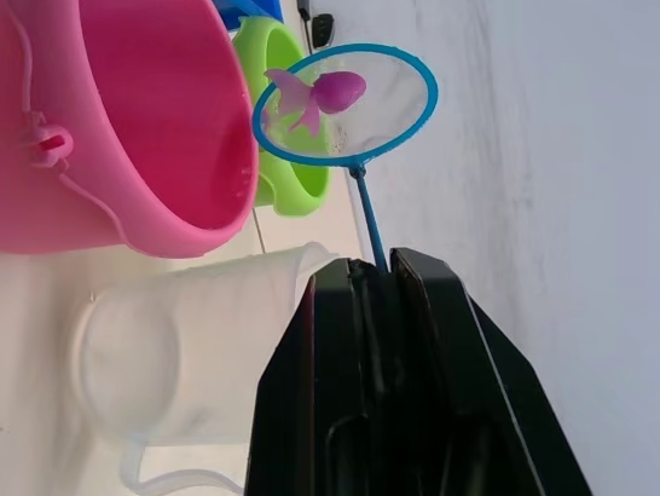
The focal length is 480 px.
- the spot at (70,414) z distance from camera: 0.204 m
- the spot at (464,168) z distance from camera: 0.722 m
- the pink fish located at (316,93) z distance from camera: 0.197 m
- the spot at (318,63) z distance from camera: 0.201 m
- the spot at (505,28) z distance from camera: 0.659 m
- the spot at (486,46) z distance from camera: 0.671 m
